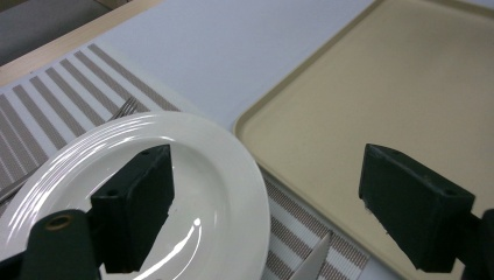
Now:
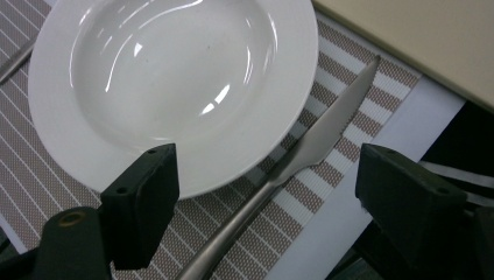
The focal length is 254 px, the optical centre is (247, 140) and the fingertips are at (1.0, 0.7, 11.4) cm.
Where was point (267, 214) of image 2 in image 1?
out of view
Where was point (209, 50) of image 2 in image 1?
[175, 212]
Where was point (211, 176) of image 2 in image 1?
out of view
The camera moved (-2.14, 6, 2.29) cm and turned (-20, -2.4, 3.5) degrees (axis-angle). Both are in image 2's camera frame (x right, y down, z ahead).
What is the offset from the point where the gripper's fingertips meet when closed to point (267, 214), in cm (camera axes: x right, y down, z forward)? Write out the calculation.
In image 1: out of view, so can't triangulate
Depth ≈ 17.9 cm
Right of the camera = (x − centre x) × depth / focal length = (267 − 247) × 17.9 / 254 = 1.4 cm
Down from the camera = (y − centre y) × depth / focal length = (214 − 140) × 17.9 / 254 = 5.2 cm
Offset = (right, down, depth) − fingertips = (1.4, 5.2, 17.9) − (1.0, 0.7, 11.4) = (0.4, 4.5, 6.5) cm
Between the fingers? no
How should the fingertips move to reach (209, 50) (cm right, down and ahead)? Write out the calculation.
In image 1: (175, 212)
Lens distortion: small
Without the rotation = (175, 212) rotated by (20, 2.4, -3.5) degrees = (191, 125)
Disparity in y = 125 − 50 = 75 px
Pixels from centre = 125 − 140 = -15 px
Depth = (focal length × move down − pixels from centre × move ahead) / disparity = (254 × 6 − (-15) × 2.29) / 75 = (1524 − (-34.35)) / 75 = 1558.35 / 75 = 20.8 cm
Right of the camera = (x − centre x) × depth / focal length = (209 − 247) × 20.8 / 254 = -3.1 cm
Down from the camera = (y − centre y) × depth / focal length = (50 − 140) × 20.8 / 254 = -7.4 cm
Offset = (right, down, depth) − fingertips = (-3.1, -7.4, 20.8) − (1.0, 0.7, 11.4) = (-4.1, -8.1, 9.4) cm
Between the fingers? no
